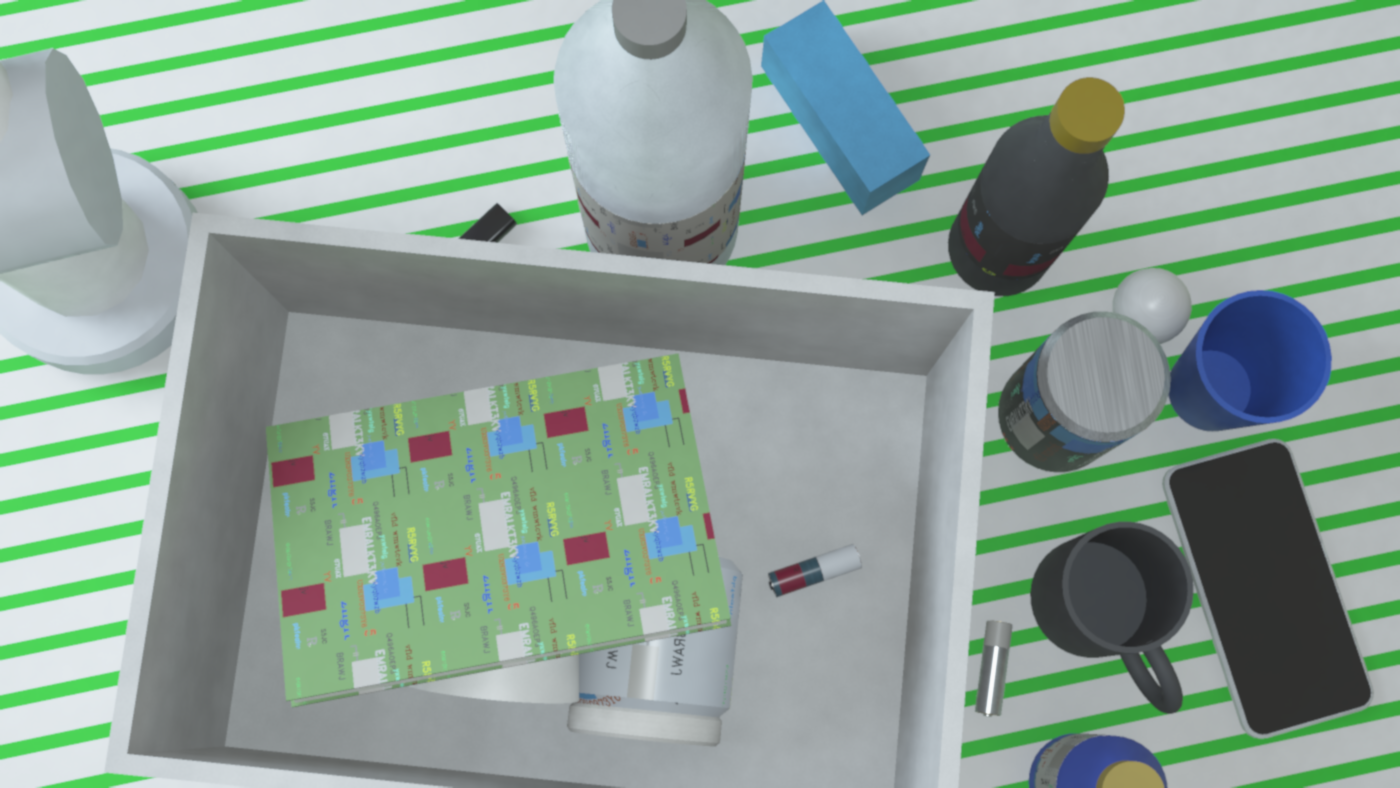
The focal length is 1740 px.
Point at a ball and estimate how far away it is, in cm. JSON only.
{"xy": [1155, 302], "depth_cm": 95.0}
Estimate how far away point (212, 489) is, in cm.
87.2
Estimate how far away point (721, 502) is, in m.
0.97
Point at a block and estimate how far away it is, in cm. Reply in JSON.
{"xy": [843, 107], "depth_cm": 96.5}
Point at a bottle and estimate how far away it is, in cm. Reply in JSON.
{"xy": [656, 127], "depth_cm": 74.2}
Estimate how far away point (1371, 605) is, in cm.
96.4
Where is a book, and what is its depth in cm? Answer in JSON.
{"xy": [490, 530], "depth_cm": 82.2}
